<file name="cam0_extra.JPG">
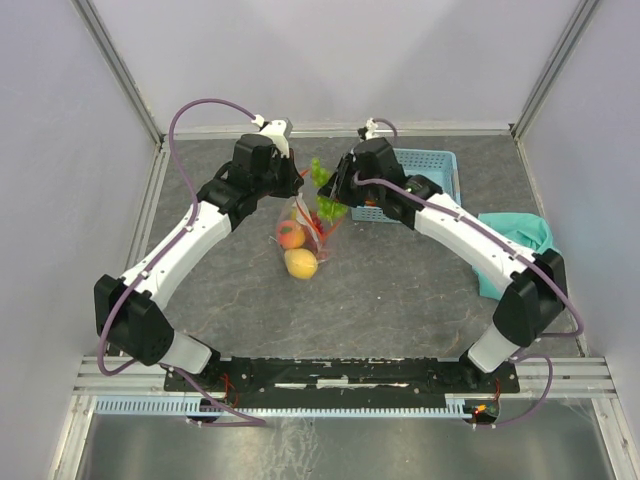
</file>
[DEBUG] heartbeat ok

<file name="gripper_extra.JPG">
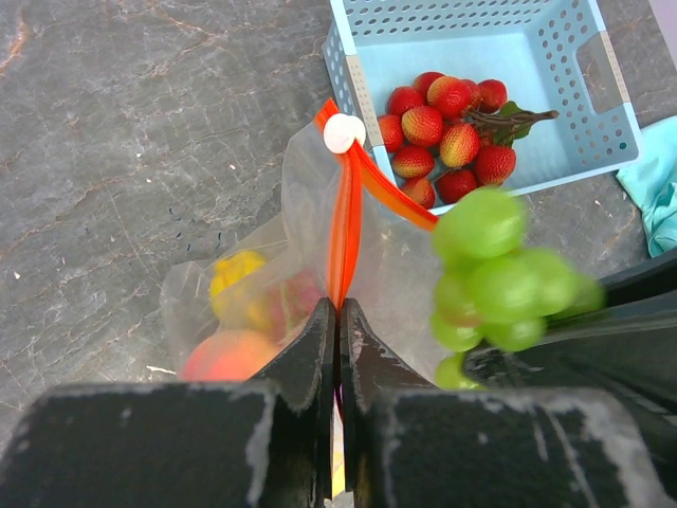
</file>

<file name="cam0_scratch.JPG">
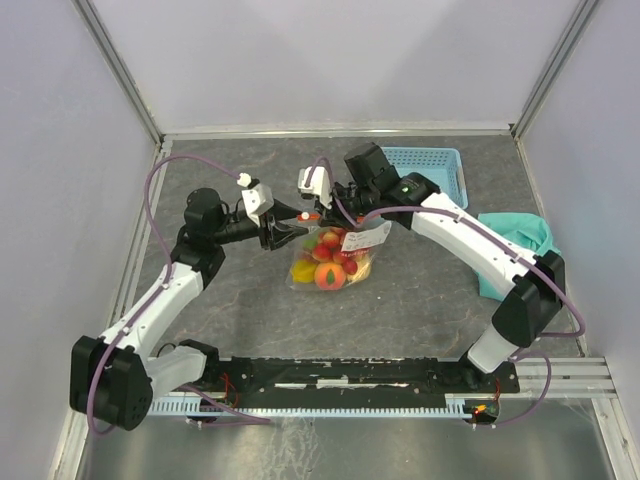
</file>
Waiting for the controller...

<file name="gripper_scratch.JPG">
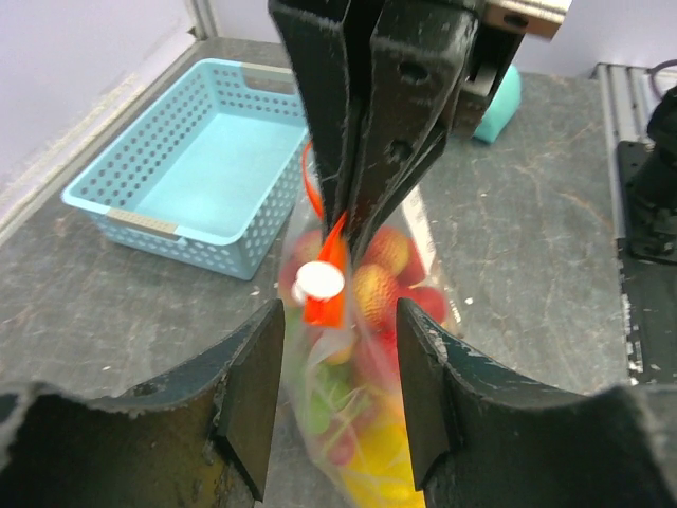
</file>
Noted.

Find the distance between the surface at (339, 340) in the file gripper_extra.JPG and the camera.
~111 millimetres.
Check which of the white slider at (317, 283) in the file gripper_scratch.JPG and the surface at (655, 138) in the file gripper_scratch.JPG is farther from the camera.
The surface at (655, 138) in the file gripper_scratch.JPG.
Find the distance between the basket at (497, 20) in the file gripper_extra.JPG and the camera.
~458 millimetres.
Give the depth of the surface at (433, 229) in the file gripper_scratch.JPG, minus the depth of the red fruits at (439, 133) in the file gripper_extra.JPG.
106 millimetres.
